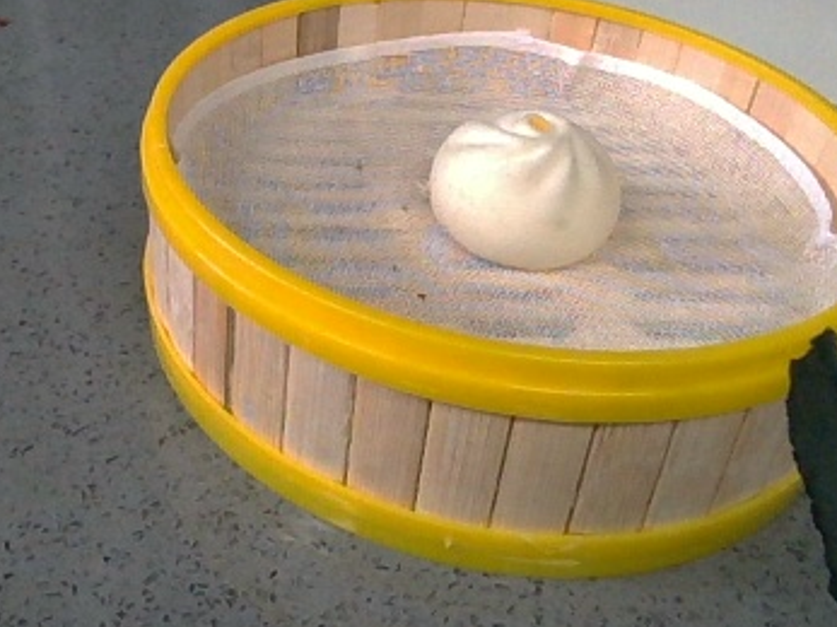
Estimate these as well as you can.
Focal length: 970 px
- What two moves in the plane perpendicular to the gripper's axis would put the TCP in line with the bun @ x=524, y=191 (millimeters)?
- 58 millimeters right / 71 millimeters down.
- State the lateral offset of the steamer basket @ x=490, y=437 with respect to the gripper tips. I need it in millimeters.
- 34 millimeters right.
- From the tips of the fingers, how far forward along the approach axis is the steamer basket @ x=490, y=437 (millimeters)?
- 76 millimeters.
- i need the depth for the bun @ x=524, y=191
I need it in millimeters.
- 277 millimeters.
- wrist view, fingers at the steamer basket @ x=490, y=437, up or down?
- Down.
